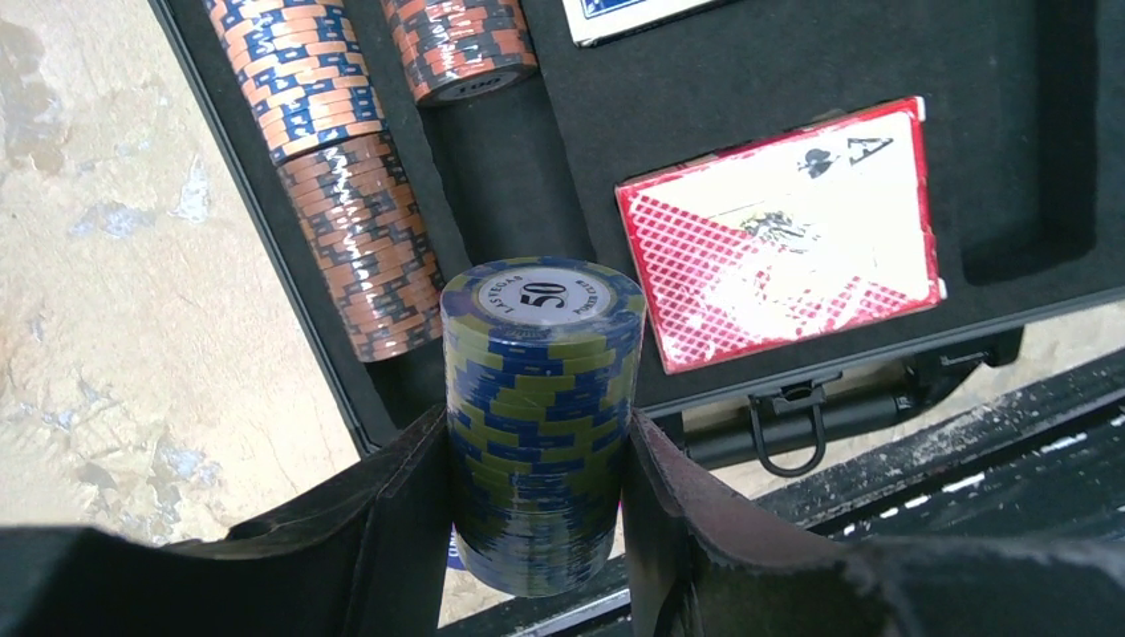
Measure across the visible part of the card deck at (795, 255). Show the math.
Actual span ≈ 6.5 cm
Edge pixels: (766, 142), (816, 336)
Apparent span = √((816 - 766)² + (336 - 142)²) = 200 px
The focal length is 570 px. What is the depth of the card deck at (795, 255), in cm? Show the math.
Depth = focal length × actual span / apparent span = 570 × 6.5 / 200 = 18.5 cm
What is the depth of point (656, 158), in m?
0.178
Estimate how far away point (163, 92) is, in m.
0.230
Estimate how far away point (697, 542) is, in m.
0.066
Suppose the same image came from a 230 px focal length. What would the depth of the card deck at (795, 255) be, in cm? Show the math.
Depth = focal length × actual span / apparent span = 230 × 6.5 / 200 = 7.5 cm
